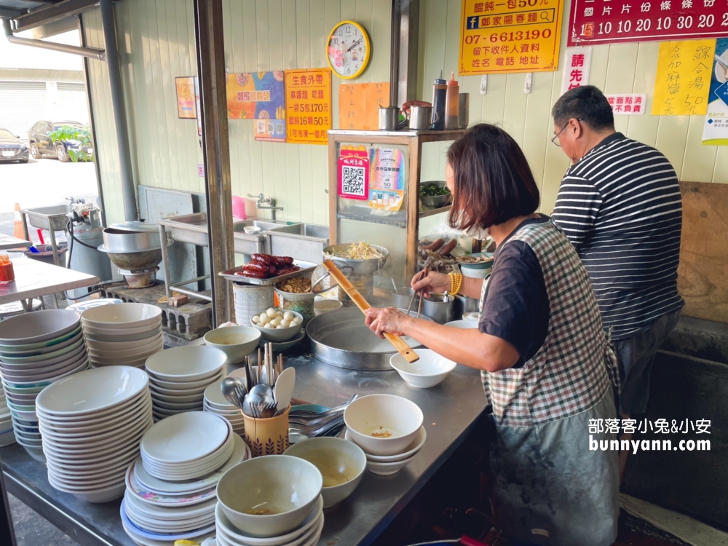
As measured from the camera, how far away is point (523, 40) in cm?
316

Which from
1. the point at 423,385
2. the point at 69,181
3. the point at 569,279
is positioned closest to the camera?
the point at 569,279

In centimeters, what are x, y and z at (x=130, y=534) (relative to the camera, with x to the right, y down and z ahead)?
(-49, 55, 109)

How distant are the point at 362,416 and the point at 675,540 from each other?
214cm

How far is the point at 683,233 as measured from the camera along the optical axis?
113 inches

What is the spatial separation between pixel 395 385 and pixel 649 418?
1.91 meters

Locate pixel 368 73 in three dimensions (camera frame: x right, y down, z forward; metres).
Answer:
(0.04, -1.50, 3.89)

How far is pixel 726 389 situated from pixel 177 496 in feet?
8.90

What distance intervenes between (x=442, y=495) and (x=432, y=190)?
1.69 m

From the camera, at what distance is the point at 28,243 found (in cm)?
470

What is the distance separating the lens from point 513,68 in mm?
3238

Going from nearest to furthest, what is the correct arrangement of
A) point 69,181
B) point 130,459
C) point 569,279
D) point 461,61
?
point 130,459 → point 569,279 → point 461,61 → point 69,181

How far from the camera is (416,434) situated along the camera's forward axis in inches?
53.2

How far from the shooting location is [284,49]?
443 centimetres

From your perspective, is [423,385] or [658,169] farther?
[658,169]

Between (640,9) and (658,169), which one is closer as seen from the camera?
(658,169)

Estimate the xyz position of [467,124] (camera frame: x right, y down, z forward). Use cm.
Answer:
(60, -86, 301)

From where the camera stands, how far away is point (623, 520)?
2.74 metres

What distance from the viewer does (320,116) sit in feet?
14.1

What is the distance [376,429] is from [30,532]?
241cm

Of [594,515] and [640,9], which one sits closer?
[594,515]

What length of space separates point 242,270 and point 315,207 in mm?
2440

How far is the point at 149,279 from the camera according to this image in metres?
5.88
